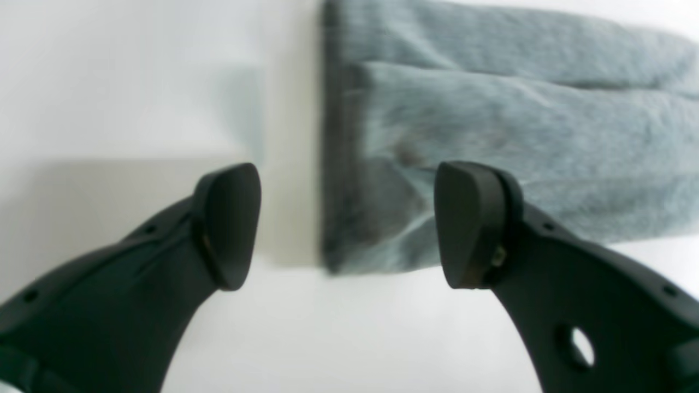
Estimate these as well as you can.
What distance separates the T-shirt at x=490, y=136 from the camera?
I'd say 0.132 m.
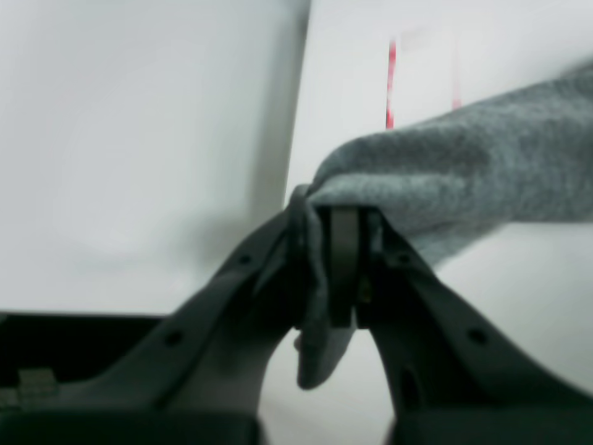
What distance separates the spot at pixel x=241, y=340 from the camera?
I'd say 0.076 m.
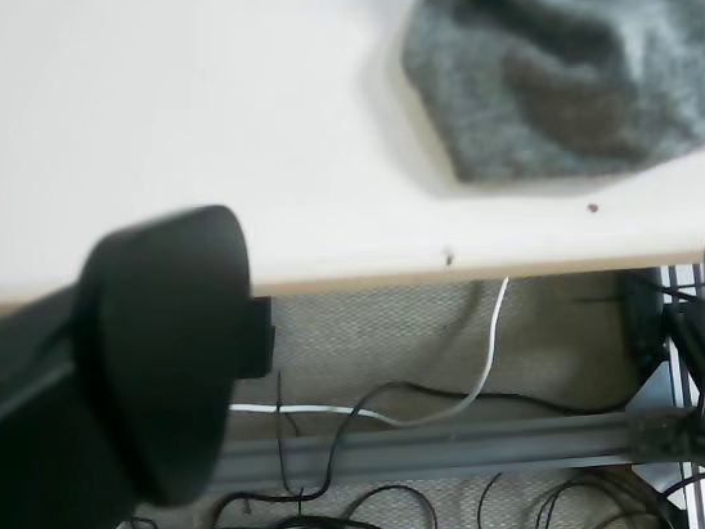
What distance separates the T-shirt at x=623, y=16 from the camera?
I'd say 0.132 m.
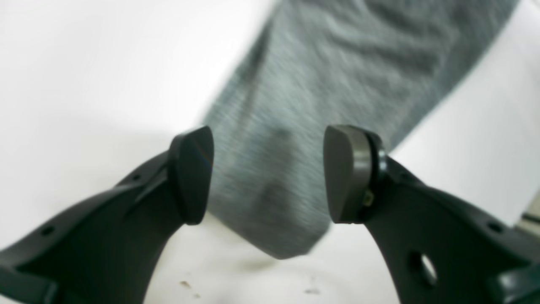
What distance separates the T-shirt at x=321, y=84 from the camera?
I'd say 0.202 m.
